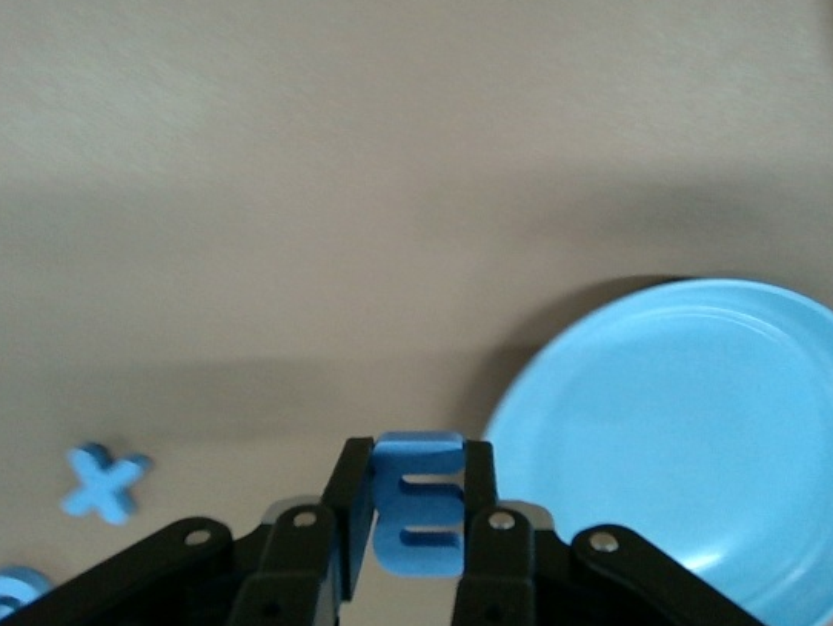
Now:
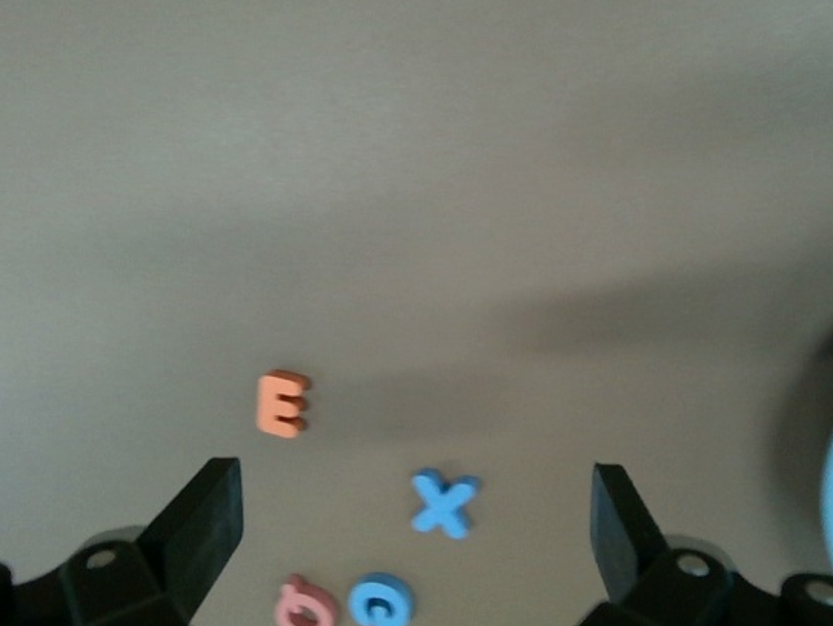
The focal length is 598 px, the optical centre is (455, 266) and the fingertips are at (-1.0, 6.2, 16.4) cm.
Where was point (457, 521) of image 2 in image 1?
[117, 504]
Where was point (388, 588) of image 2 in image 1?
[20, 582]
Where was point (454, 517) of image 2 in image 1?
[114, 499]
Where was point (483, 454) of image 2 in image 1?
[158, 435]
